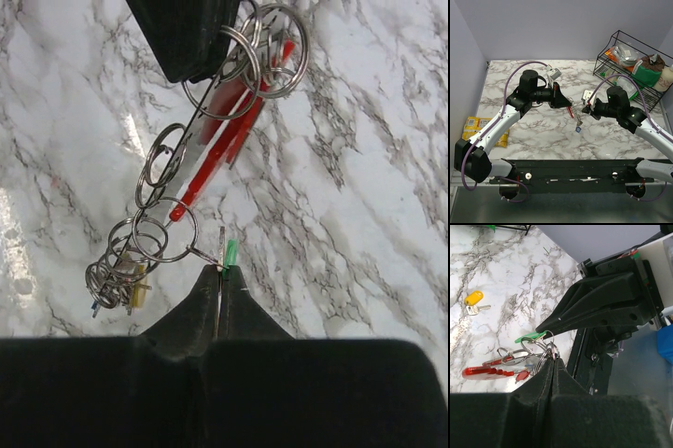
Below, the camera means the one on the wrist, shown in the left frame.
Input: Is distance camera to point x=7, y=279 smaller than 48 centimeters?
Output: Yep
Input: Is distance camera to point x=368, y=132 smaller than 80 centimeters?
Output: Yep
Input: Is distance camera to point x=143, y=113 smaller than 90 centimeters?
Output: Yep
Input: Is distance camera to point x=43, y=115 smaller than 71 centimeters?
Output: Yep
Input: Is distance camera to point x=313, y=326 smaller than 20 centimeters?
Output: Nope
Input: Is distance camera to point x=368, y=35 smaller than 20 centimeters?
Output: Nope
Input: Estimate how far point x=143, y=113 lies from point x=368, y=35 in the physical scene. Tell me briefly.
Output: 31.4 centimeters
